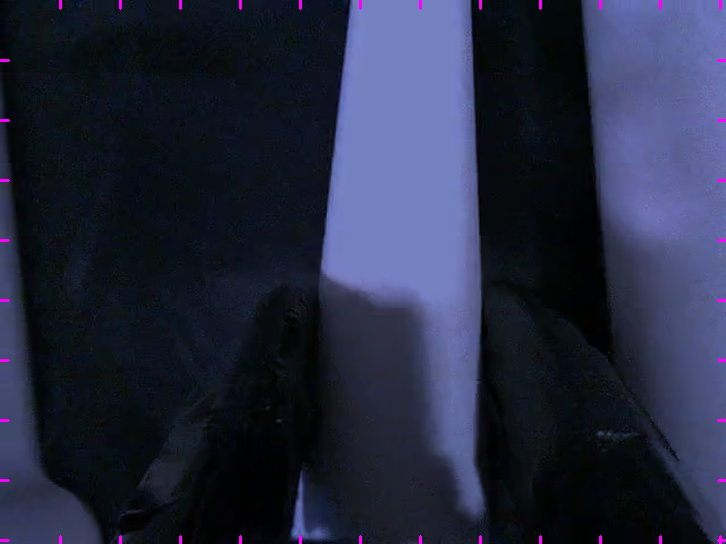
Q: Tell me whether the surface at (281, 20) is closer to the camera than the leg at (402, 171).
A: no
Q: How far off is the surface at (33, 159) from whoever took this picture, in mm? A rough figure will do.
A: The camera is 159 mm from the surface at (33, 159).
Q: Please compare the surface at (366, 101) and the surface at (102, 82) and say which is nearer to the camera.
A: Closer: the surface at (366, 101)
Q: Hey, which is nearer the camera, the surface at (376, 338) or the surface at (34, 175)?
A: The surface at (376, 338), I think.
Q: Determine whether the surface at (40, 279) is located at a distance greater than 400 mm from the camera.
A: no
